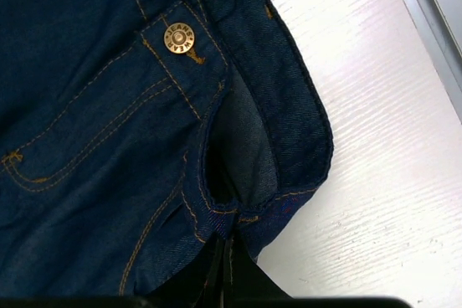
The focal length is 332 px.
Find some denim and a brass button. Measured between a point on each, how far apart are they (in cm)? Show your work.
Denim: pixel (96, 117), depth ≈ 25.2 cm
Brass button: pixel (180, 38), depth ≈ 23.0 cm
Gap across the image ≈ 8.5 cm
Depth gap = 25.2 - 23.0 = 2.2 cm
Distance = √(gap across the image² + depth gap²) = √(8.5² + 2.2²) = 8.8 cm
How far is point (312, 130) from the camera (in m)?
0.220
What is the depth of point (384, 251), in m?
0.237
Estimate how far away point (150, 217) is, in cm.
25.8
